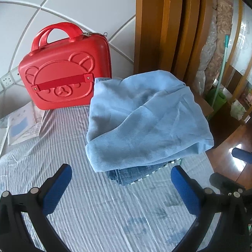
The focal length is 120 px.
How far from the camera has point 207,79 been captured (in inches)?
34.14

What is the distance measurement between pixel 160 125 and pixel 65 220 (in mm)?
296

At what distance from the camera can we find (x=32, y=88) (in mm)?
272

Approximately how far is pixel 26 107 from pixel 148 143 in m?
0.522

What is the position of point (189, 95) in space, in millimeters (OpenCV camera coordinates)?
(136, -65, 223)

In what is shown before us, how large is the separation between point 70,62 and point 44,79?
95mm

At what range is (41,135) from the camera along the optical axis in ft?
1.035

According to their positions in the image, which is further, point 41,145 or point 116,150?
point 41,145

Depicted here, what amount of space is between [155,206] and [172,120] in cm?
20.3

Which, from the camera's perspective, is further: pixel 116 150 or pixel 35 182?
pixel 35 182

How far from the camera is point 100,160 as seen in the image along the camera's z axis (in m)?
0.155

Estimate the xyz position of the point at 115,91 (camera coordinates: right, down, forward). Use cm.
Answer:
(-2.2, -7.1, 23.6)

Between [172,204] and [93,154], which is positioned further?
[172,204]

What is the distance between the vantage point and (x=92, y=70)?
289 millimetres

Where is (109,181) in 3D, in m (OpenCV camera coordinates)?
(-0.037, 0.133, 0.263)

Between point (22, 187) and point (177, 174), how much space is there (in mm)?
380

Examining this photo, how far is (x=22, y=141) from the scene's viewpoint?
29.1 centimetres

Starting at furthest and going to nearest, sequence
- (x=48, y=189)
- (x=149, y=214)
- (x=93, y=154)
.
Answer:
1. (x=149, y=214)
2. (x=93, y=154)
3. (x=48, y=189)

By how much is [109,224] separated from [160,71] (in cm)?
38.3

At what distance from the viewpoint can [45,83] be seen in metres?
0.275

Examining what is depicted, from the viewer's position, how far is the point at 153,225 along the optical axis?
0.202m

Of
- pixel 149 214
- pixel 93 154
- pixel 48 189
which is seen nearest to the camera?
pixel 48 189

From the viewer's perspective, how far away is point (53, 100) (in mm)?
331
